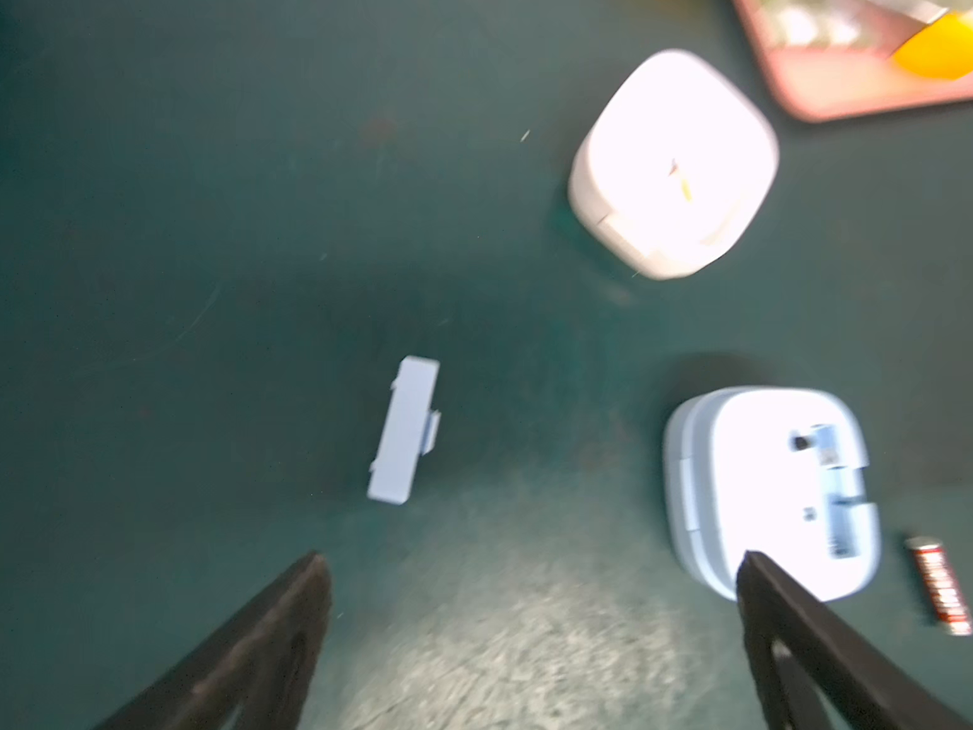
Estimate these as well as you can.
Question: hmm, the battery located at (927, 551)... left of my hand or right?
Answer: Right.

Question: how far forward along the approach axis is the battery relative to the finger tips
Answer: Something like 0.105 metres.

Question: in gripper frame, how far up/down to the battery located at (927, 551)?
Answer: Move the gripper 0.123 metres down.

